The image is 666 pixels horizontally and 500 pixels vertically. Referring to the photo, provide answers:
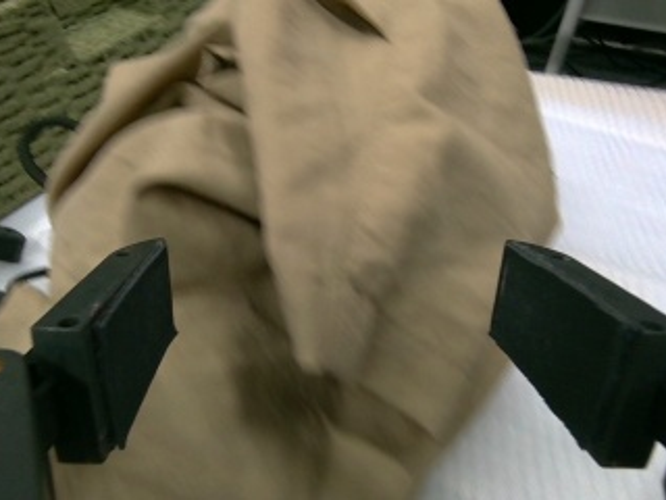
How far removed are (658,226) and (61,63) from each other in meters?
0.393

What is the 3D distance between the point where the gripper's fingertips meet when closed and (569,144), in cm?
27.9

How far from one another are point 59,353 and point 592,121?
14.72 inches

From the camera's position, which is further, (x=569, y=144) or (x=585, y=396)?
(x=569, y=144)

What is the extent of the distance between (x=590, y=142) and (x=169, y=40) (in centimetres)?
33.0

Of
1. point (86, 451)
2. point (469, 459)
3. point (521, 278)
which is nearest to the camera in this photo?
point (86, 451)

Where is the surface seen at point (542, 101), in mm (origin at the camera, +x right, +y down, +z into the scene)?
(159, -114, 361)

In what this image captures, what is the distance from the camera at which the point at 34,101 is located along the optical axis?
0.293 meters

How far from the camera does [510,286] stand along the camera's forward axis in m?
0.098

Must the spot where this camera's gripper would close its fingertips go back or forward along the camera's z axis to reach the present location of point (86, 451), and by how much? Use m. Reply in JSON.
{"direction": "back", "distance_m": 0.048}

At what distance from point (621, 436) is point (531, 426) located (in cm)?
14.0

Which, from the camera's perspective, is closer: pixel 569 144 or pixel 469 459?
pixel 469 459

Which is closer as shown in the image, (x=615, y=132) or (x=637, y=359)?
(x=637, y=359)

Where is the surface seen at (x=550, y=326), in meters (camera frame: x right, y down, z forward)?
(0.040, 0.014, 0.087)

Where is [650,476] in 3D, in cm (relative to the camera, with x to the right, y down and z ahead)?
(12.3, 8.8, 18.7)

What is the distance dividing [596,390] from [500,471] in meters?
0.133

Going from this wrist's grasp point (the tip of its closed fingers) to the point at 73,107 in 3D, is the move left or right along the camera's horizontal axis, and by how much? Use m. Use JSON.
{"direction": "left", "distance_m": 0.190}

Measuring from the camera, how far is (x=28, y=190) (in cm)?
31.0

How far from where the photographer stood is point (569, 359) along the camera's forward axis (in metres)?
0.083

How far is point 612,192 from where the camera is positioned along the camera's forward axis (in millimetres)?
292

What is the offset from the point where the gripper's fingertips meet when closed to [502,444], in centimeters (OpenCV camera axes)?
(7.2, 7.5, 8.3)

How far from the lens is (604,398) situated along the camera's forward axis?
0.075 metres

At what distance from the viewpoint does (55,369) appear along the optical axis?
0.062 metres

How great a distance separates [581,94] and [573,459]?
283mm

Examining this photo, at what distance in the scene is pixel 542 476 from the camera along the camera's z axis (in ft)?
0.614

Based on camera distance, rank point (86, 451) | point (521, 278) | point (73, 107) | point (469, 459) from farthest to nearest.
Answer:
point (73, 107), point (469, 459), point (521, 278), point (86, 451)

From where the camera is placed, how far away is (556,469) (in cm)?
18.9
